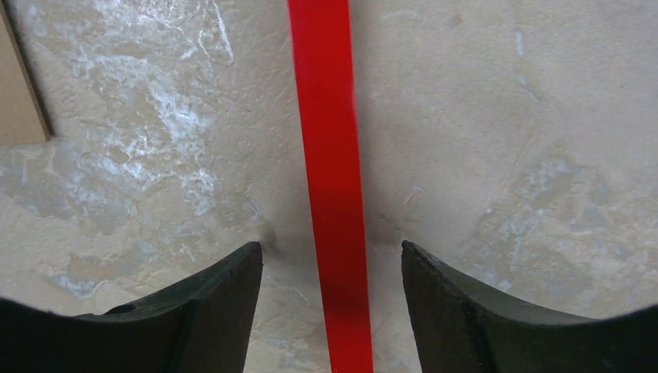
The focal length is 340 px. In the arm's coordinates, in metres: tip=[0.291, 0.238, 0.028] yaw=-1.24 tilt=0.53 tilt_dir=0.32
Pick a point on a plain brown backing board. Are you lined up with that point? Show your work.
Plain brown backing board: pixel (23, 128)
Where the gripper would land: (330, 250)
Error right in the image ≈ -0.123 m
Error up in the image ≈ 0.053 m
Image right, in the arm's axes = (cos(yaw), sin(yaw)) = (cos(-1.24), sin(-1.24)) = (0.325, -0.946)
Image up, in the arm's axes = (-sin(yaw), cos(yaw)) = (0.946, 0.325)
Move = error right * image right + error up * image up = -0.123 * (0.325, -0.946) + 0.053 * (0.946, 0.325) = (0.010, 0.134) m
Target = tip + move = (0.291, 0.238) + (0.010, 0.134) = (0.301, 0.372) m
Length of the move = sqrt(0.010^2 + 0.134^2) = 0.134 m
Lined up (within 0.02 m)? 0.134 >= 0.02, so no
